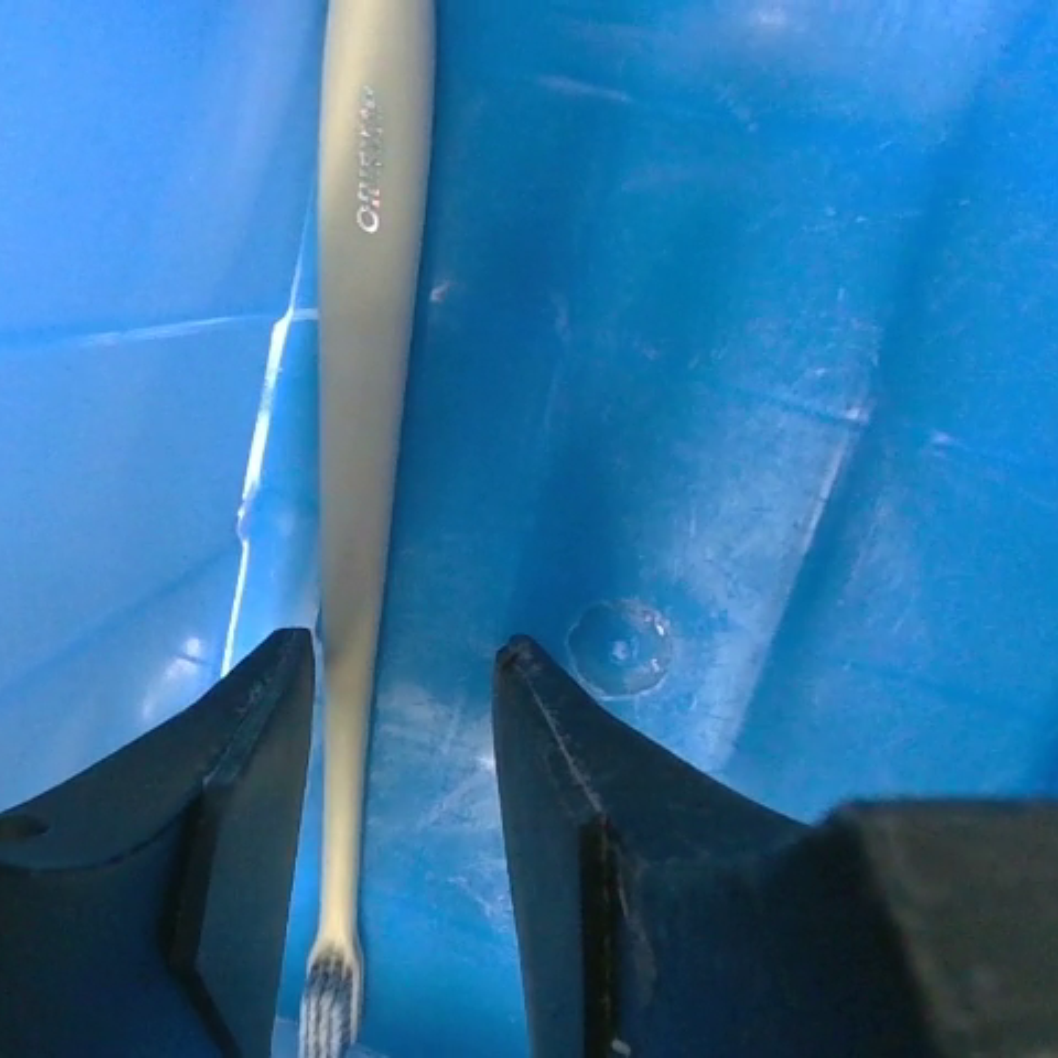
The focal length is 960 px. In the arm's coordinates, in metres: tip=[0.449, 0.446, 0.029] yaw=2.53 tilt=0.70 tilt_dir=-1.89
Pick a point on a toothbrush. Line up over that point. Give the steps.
Toothbrush: at (371, 142)
Where the gripper would land: (408, 642)
Error right in the image ≈ -0.003 m
Error up in the image ≈ 0.075 m
Image right, in the arm's axes = (cos(yaw), sin(yaw)) = (cos(2.53), sin(2.53)) = (-0.819, 0.574)
Image up, in the arm's axes = (-sin(yaw), cos(yaw)) = (-0.574, -0.819)
Move = error right · image right + error up · image up = -0.003 · (-0.819, 0.574) + 0.075 · (-0.574, -0.819) = (-0.041, -0.063) m
Goal = tip + move = (0.449, 0.446) + (-0.041, -0.063) = (0.408, 0.383) m
Length of the move = √((-0.041)² + (-0.063)²) = 0.075 m
Already lined up (within 0.02 m)? 0.075 ≥ 0.02, so no
